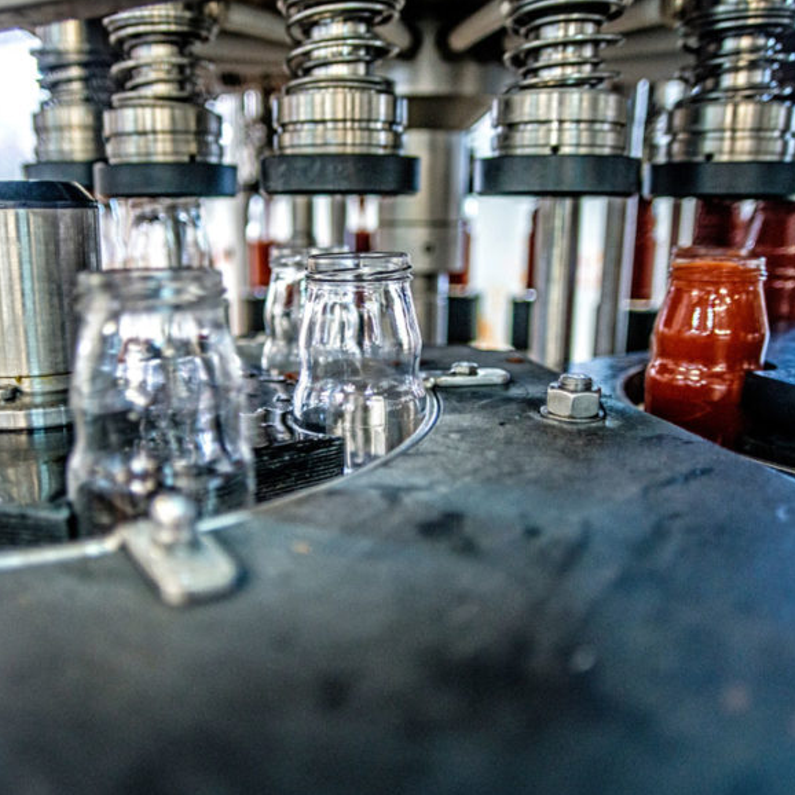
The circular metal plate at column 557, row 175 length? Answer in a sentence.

I make the circular metal plate at column 557, row 175 about 8.0 cm.

